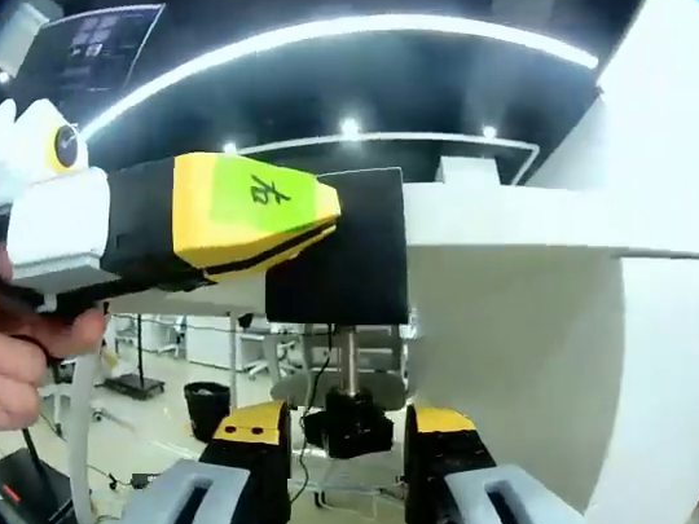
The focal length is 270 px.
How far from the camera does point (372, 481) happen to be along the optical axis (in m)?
0.79

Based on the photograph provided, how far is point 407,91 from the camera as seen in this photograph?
8.269ft

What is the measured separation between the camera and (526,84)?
6.958ft

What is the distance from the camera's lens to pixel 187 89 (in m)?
2.11

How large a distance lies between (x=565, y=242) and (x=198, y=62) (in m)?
2.50

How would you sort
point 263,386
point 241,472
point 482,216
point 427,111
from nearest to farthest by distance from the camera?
point 241,472 → point 482,216 → point 263,386 → point 427,111

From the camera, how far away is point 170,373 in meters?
1.87

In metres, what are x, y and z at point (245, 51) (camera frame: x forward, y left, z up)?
(1.520, 0.797, 1.632)

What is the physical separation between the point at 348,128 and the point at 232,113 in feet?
4.70

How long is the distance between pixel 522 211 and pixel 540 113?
3.91 metres

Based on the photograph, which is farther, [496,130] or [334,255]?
[496,130]

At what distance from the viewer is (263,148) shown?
3181 mm

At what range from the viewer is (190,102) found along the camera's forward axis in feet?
7.58

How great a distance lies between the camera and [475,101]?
2.56 meters

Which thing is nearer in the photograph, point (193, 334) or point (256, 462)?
point (256, 462)

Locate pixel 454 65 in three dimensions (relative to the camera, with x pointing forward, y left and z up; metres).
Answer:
(2.095, -1.060, 2.015)

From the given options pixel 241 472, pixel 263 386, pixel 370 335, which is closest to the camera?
pixel 241 472

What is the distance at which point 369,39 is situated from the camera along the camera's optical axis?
1.86 m

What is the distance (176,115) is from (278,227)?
3.58 m

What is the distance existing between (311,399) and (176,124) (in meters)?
3.50

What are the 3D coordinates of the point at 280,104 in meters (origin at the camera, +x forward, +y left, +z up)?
(2.632, 0.773, 1.777)

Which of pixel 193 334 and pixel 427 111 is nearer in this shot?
pixel 193 334

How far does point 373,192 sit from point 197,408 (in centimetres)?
133.0
